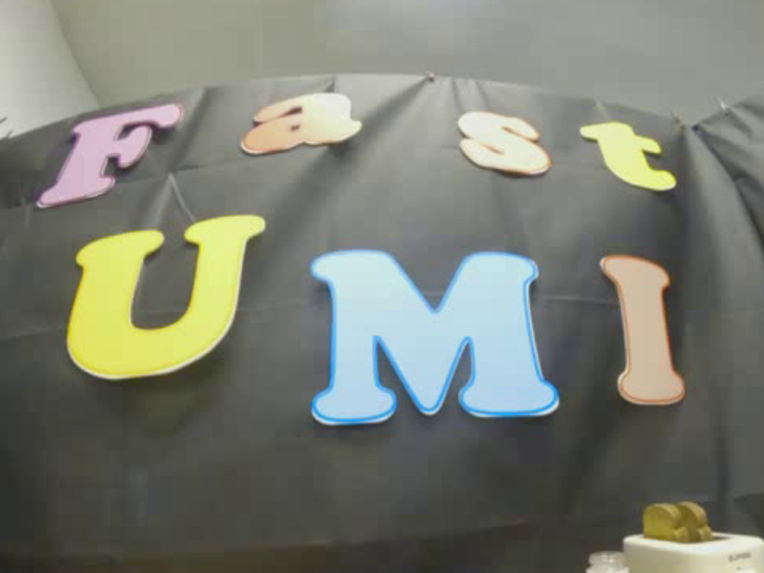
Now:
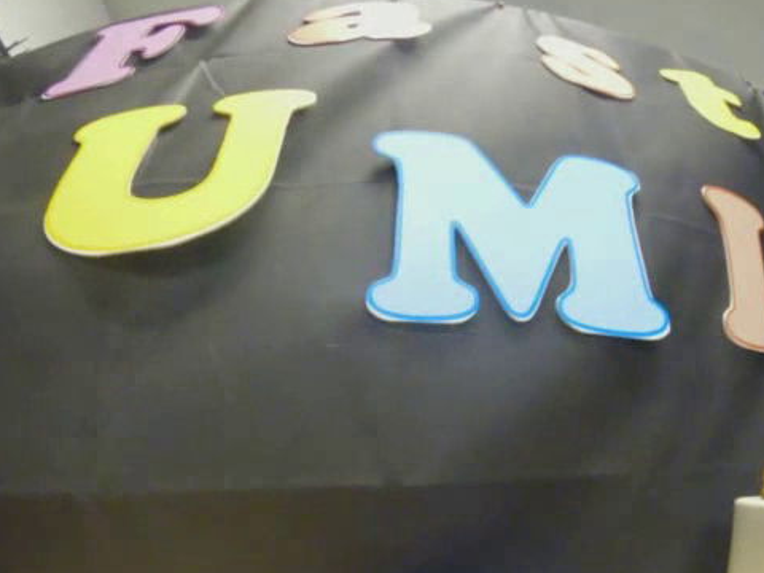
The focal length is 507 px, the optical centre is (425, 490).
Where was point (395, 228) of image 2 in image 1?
[331, 345]
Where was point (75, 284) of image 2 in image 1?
[100, 394]
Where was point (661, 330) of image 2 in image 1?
[550, 405]
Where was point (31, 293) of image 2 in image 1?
[67, 402]
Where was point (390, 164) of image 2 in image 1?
[325, 286]
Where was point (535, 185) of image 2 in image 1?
[443, 290]
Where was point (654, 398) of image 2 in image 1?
[553, 460]
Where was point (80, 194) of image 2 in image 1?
[92, 322]
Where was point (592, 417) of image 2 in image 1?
[495, 481]
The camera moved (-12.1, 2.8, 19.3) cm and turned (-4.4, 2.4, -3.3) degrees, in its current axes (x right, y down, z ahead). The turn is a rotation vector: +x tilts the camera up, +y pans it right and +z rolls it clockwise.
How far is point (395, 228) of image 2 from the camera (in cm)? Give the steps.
In image 1: (331, 345)
Lens distortion: too large to triangulate
Estimated depth ≈ 53.0 cm
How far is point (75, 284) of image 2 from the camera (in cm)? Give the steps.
In image 1: (100, 394)
Lens distortion: too large to triangulate
Estimated depth ≈ 44.9 cm
